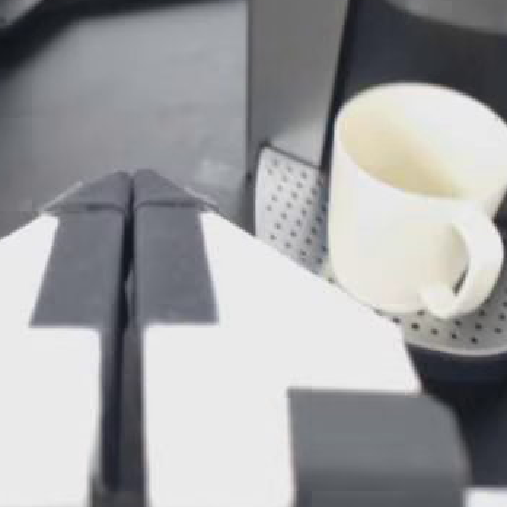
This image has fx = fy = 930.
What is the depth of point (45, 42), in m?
0.68
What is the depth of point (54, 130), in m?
0.61
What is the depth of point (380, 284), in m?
0.45
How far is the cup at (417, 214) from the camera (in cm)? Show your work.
True span ≈ 11.1 cm
Edge pixels: (407, 313), (432, 85)
Span in the image = sqrt((432 - 407)^2 + (313 - 85)^2) = 229 px
Distance from the camera = focal length * true span / span in the image = 930 * 11.1 / 229 = 45.1 cm
